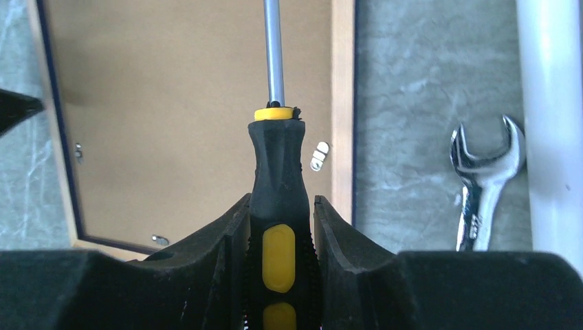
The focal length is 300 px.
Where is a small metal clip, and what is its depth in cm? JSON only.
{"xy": [320, 152], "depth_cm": 22.8}
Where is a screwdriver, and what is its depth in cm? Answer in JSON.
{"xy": [282, 281], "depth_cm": 10.5}
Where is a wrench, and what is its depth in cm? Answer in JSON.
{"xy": [485, 173], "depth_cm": 19.3}
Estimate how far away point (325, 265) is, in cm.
9.4
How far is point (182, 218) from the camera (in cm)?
29.4
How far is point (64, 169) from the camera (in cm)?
34.2
